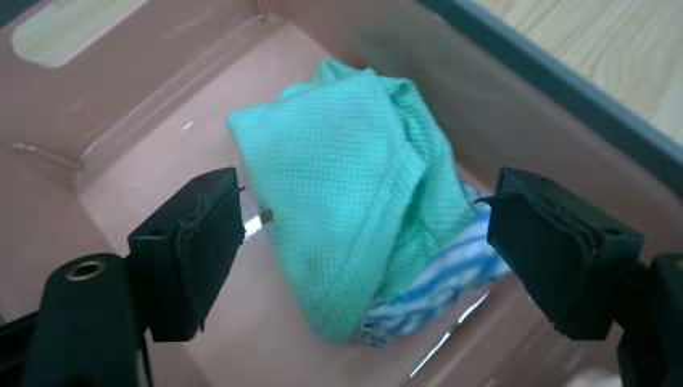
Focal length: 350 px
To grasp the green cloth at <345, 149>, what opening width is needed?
About 8.7 centimetres

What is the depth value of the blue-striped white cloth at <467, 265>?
About 13.7 centimetres

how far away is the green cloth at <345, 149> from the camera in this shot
About 15.2 centimetres

